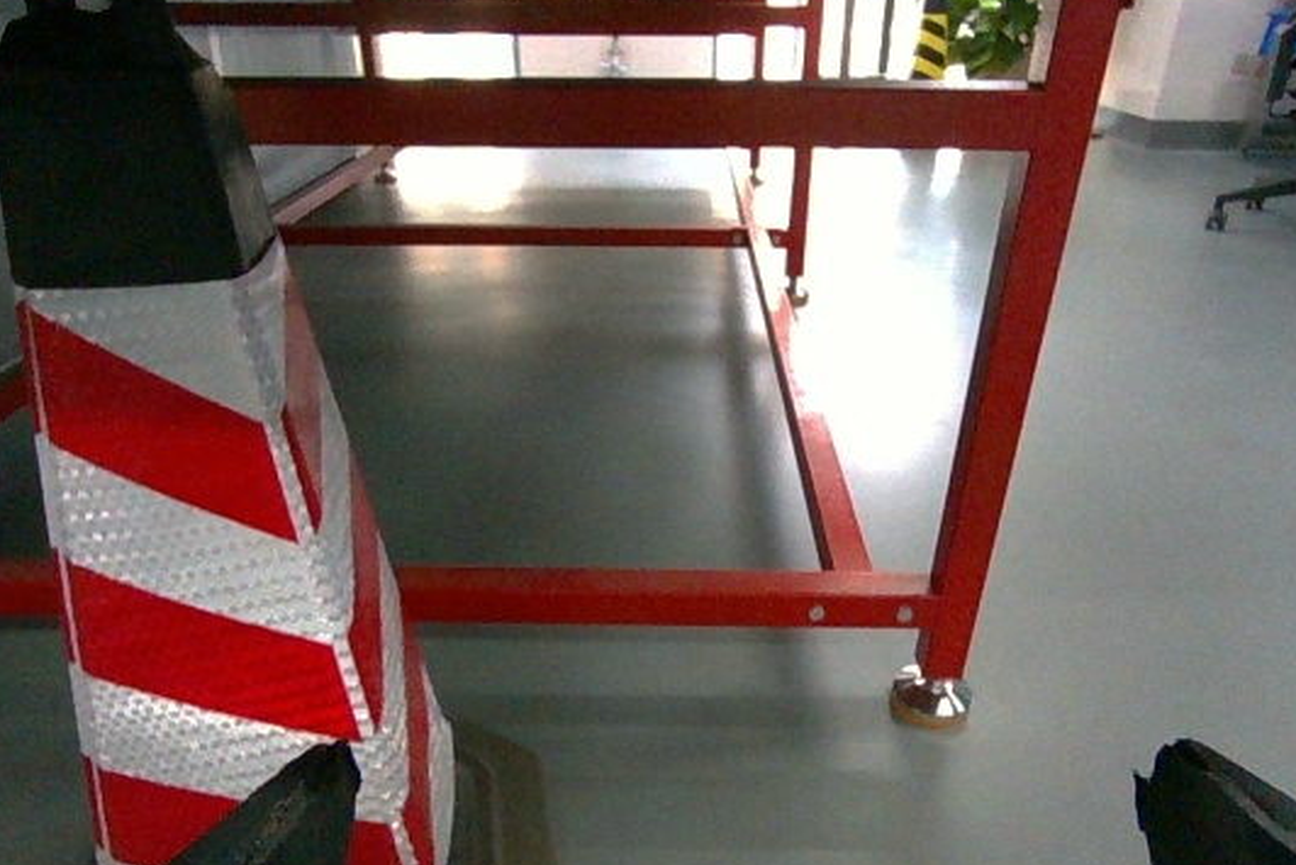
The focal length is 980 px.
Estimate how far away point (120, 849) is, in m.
0.577
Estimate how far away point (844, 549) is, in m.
0.970
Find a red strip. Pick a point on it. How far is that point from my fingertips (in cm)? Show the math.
Where the fingertips would meet: pixel (742, 772), depth ≈ 10.1 cm
Red strip: pixel (115, 413), depth ≈ 47.6 cm
Forward = object depth − fingertip depth = 47.6 − 10.1 = 37.5 cm
Right of the fingertips ≈ -27.2 cm
Down from the fingertips ≈ -9.0 cm
Total distance = √(forward² + right² + down²) = √(37.5² + (-27.2)² + (-9.0)²) = 47.2 cm
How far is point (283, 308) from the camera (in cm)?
51.3
